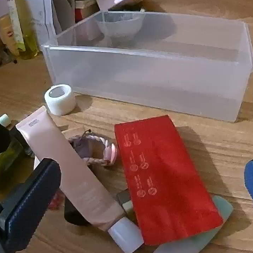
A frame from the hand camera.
**Question:** How far from the camera would you say pixel (182, 171) is? (Unit: cm) Return JSON.
**Answer:** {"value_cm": 16.3}

**Question:** Next, the distance between pixel (169, 151) and pixel (182, 171). (Unit: cm) Return JSON.
**Answer:** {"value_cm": 2.2}

**Question:** Verify: pixel (169, 151) has smaller depth from the camera than pixel (107, 249). Return JSON.
**Answer:** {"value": false}

**Question:** Depth check: which is nearer the camera, pixel (21, 156) or the pink tube near (74, 173)? Return JSON.
**Answer:** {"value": "pink tube near (74, 173)"}

**Question:** Could you estimate how far pixel (44, 177) is from the camera? (Unit: cm) Return JSON.
**Answer:** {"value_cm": 9.3}

**Question:** Tell me how far into the scene pixel (75, 210) sits, measured from the camera. (Unit: cm) Return JSON.
**Answer:** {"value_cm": 14.8}

